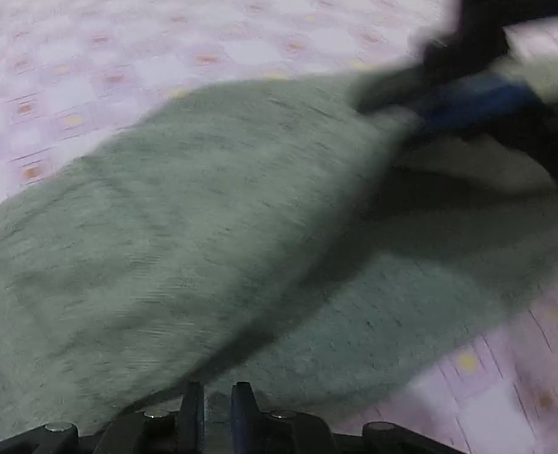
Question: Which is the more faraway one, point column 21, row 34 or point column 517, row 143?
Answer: point column 21, row 34

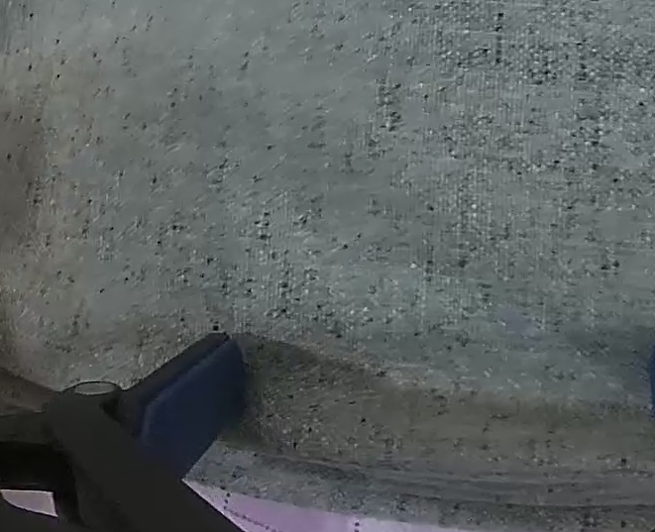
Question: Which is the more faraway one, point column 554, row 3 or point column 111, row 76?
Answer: point column 111, row 76

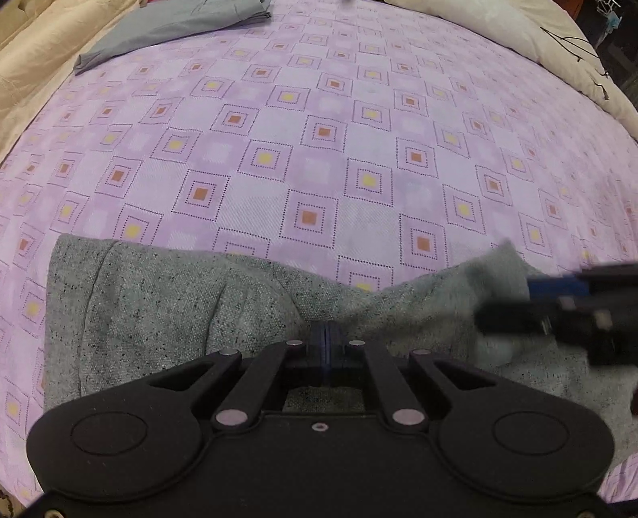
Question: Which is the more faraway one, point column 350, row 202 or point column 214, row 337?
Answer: point column 350, row 202

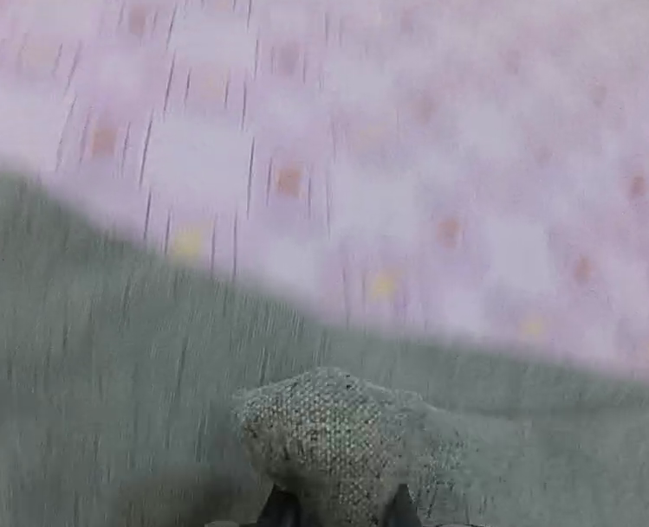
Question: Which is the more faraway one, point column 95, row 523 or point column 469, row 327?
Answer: point column 469, row 327

